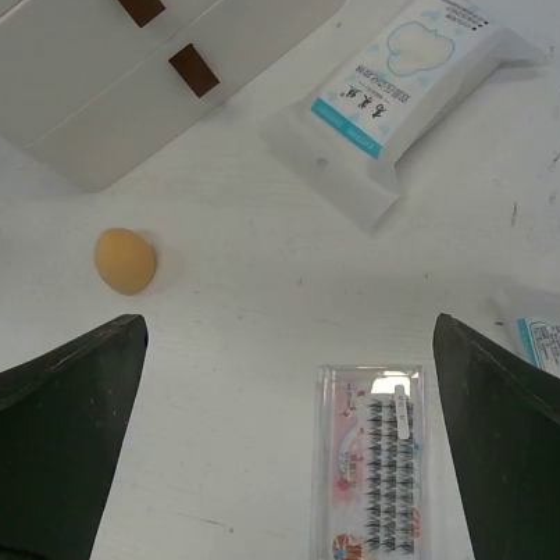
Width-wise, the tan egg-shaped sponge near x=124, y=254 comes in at 4 cm.
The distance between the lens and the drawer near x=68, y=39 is 33 cm.
